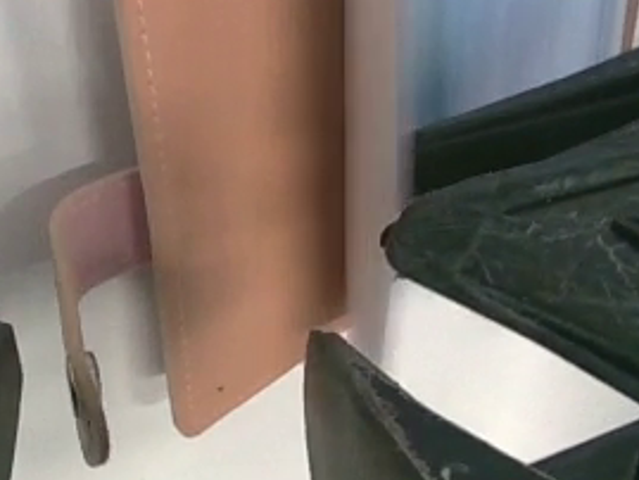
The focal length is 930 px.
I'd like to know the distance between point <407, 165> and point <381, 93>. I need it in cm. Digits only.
1.8

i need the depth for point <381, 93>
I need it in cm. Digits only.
19.6

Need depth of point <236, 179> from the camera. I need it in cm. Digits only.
18.4

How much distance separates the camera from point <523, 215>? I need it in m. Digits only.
0.152

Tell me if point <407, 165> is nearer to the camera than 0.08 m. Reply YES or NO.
NO

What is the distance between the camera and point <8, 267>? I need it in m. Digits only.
0.168

